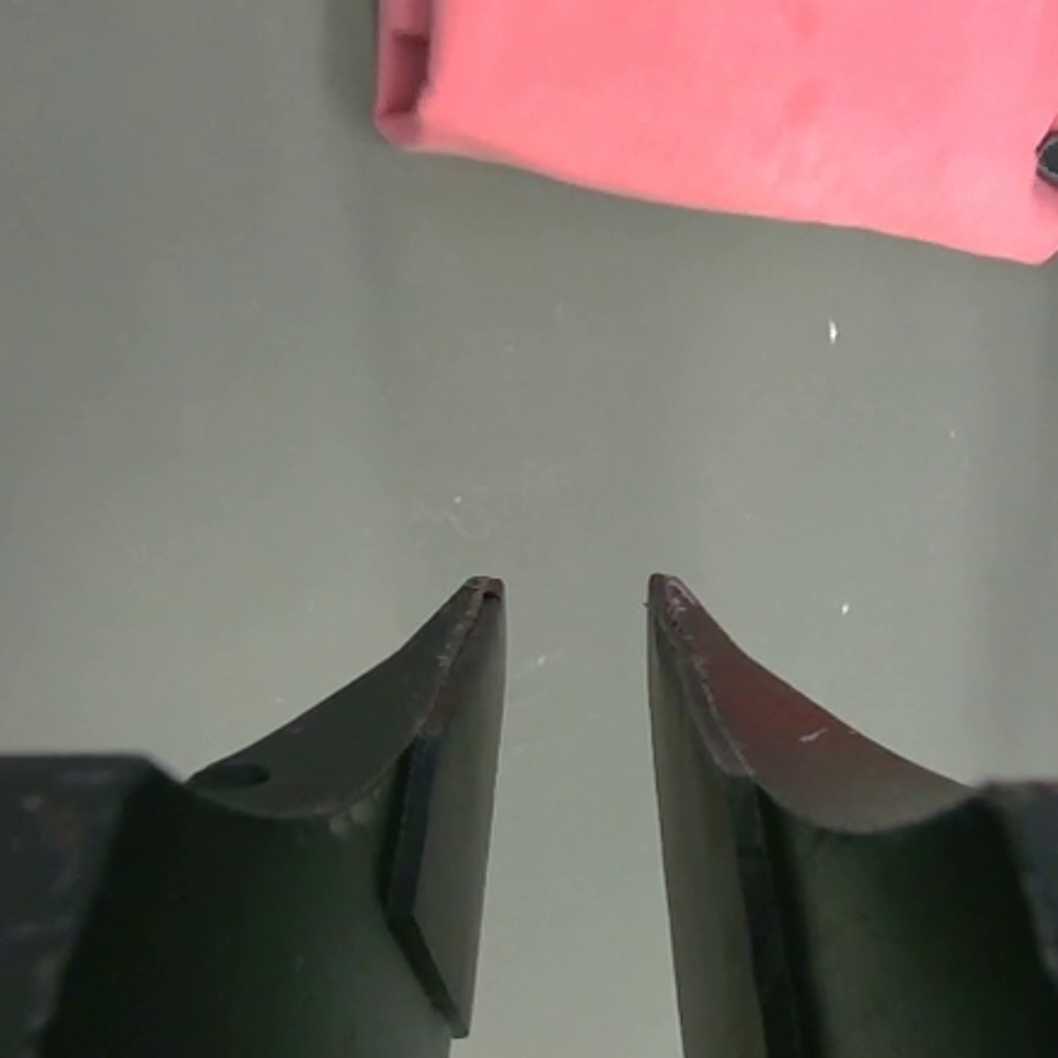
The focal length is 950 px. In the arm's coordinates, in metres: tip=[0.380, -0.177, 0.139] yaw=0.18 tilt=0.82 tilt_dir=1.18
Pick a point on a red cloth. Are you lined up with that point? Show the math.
Red cloth: pixel (821, 59)
Going straight down, the gripper lands at: (351, 469)
Error right in the image ≈ 0.131 m
Error up in the image ≈ 0.109 m
Image right, in the arm's axes = (cos(yaw), sin(yaw)) = (cos(0.18), sin(0.18)) = (0.984, 0.179)
Image up, in the arm's axes = (-sin(yaw), cos(yaw)) = (-0.179, 0.984)
Move = error right × image right + error up × image up = 0.131 × (0.984, 0.179) + 0.109 × (-0.179, 0.984) = (0.109, 0.131) m
Goal = tip + move = (0.380, -0.177) + (0.109, 0.131) = (0.489, -0.046) m
Distance to move = √(0.109² + 0.131²) = 0.170 m
Lined up (within 0.02 m)? 0.170 ≥ 0.02, so no
